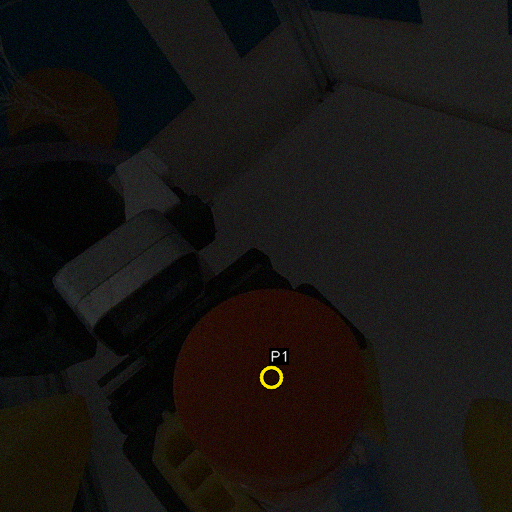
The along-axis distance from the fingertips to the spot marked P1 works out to 1.5 centimeters.
